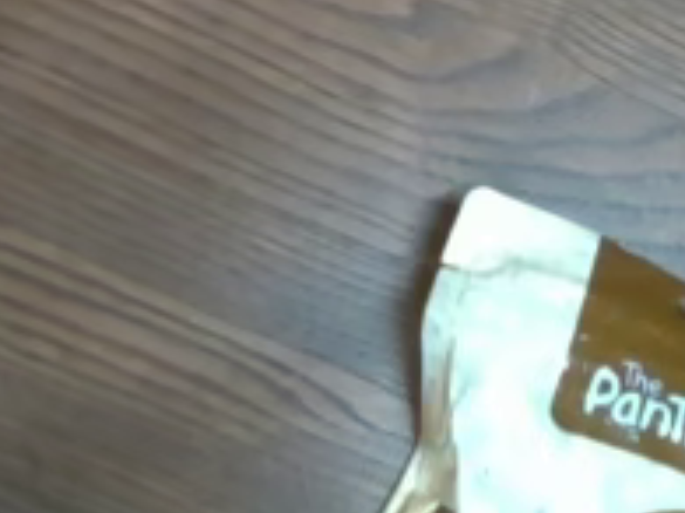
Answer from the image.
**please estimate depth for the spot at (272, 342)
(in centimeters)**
36.8 cm.

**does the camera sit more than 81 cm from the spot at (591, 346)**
No.

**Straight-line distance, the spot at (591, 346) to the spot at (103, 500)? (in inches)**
6.3 in.

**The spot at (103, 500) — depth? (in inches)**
14.2 in.

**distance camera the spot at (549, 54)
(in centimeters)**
38.2 cm.

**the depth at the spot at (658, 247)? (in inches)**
14.9 in.

